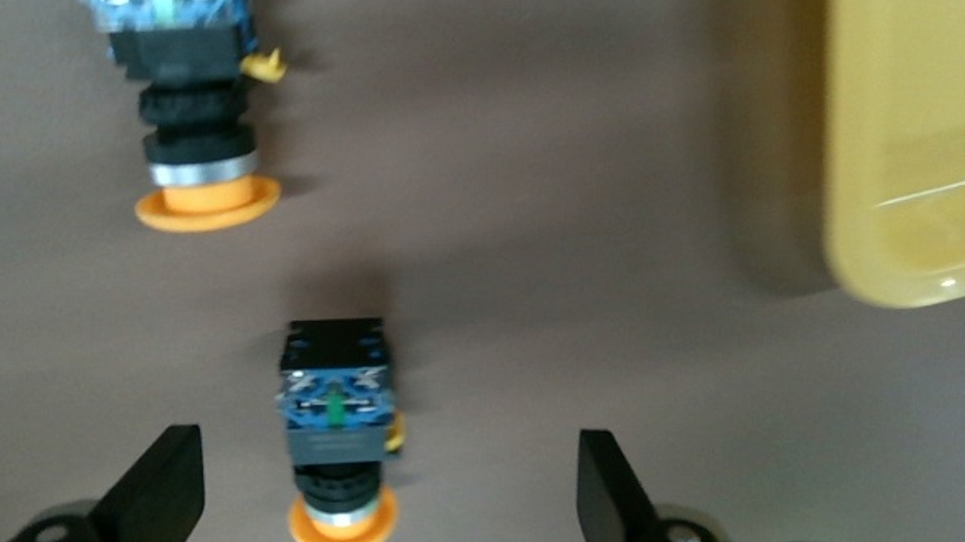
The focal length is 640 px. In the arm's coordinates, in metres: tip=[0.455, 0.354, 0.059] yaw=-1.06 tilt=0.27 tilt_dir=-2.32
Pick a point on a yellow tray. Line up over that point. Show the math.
Yellow tray: pixel (907, 205)
Where the gripper would land: (394, 358)
Error right in the image ≈ 0.178 m
Error up in the image ≈ 0.037 m
Image right, in the arm's axes = (cos(yaw), sin(yaw)) = (cos(-1.06), sin(-1.06)) = (0.489, -0.872)
Image up, in the arm's axes = (-sin(yaw), cos(yaw)) = (0.872, 0.489)
Move = error right × image right + error up × image up = 0.178 × (0.489, -0.872) + 0.037 × (0.872, 0.489) = (0.119, -0.137) m
Target = tip + move = (0.455, 0.354) + (0.119, -0.137) = (0.574, 0.217) m
Distance to move = √(0.119² + (-0.137)²) = 0.181 m
Lined up before the move (within 0.02 m)? 0.181 ≥ 0.02, so no
